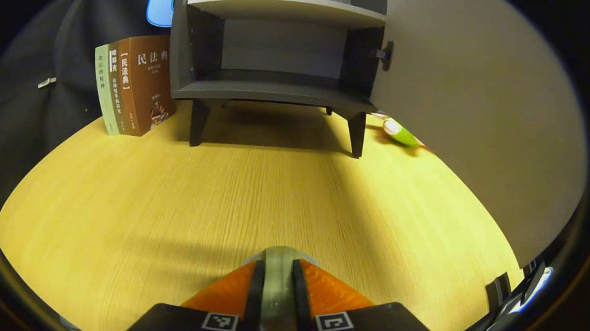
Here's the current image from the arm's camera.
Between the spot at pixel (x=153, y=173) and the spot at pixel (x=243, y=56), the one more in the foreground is the spot at pixel (x=153, y=173).
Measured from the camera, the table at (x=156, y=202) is 23.4 cm away.
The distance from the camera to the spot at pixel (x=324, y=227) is 25.0 cm.
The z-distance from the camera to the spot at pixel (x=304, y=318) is 6.1 cm.
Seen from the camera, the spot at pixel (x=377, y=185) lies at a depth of 34.3 cm.
